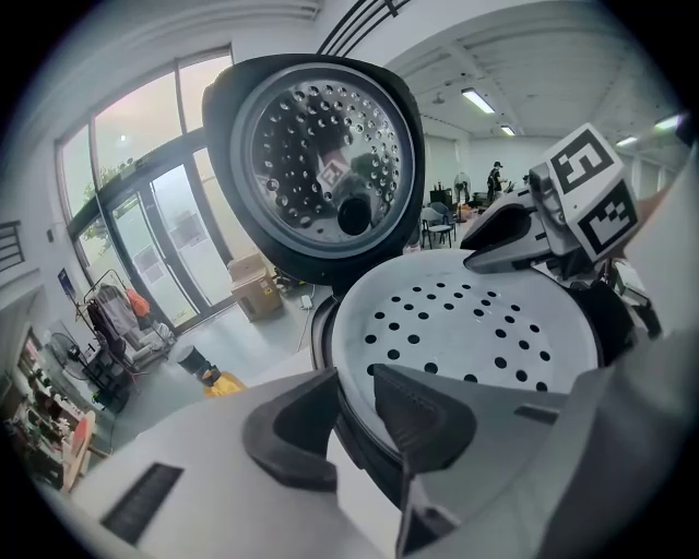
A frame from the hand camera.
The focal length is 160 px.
By what amount is the surface at (236,251) deeper than the surface at (280,194)? Answer: By about 209cm.
distance from camera to the surface at (297,216)? Answer: Its depth is about 16cm.
Between the surface at (250,257) and the surface at (419,171), which is at greater depth? Answer: the surface at (250,257)
The surface at (374,189) nearer to the lens than the surface at (252,329)? (Y/N) Answer: Y
Distance, the surface at (250,257) to the surface at (252,329)? Answer: It's about 96cm.
What's the spatial distance between the surface at (236,251) and the surface at (297,216)? Answer: 274cm or so.
